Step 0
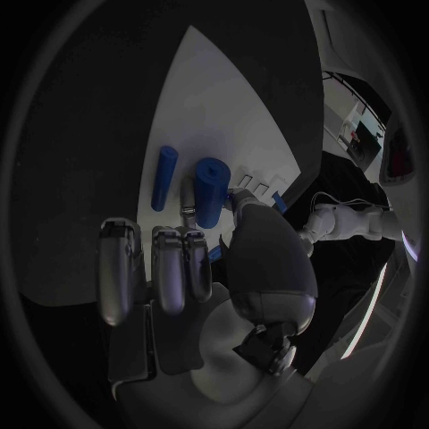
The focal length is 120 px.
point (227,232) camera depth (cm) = 31
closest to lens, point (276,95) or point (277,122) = point (276,95)
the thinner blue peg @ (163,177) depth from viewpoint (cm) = 9
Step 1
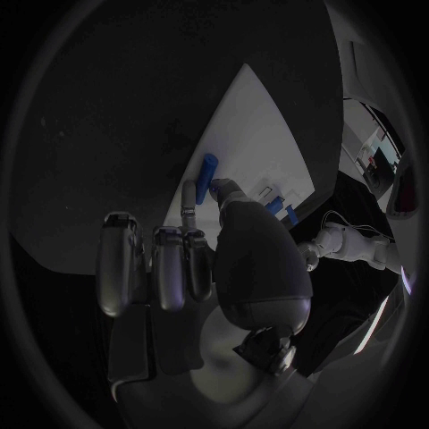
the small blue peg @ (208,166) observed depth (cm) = 11
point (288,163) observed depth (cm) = 16
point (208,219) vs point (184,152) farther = point (208,219)
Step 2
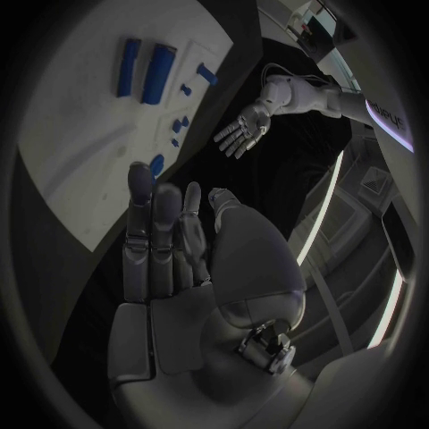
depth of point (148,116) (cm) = 15
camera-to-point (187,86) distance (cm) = 17
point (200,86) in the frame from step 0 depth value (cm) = 7
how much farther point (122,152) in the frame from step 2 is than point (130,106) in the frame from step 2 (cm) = 4
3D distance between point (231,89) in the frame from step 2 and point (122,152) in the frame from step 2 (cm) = 45
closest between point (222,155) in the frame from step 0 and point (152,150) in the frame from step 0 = point (152,150) in the frame from step 0
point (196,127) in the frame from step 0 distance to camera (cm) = 9
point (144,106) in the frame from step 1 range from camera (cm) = 7
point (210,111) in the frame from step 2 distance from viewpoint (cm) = 38
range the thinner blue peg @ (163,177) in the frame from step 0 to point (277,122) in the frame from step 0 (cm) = 14
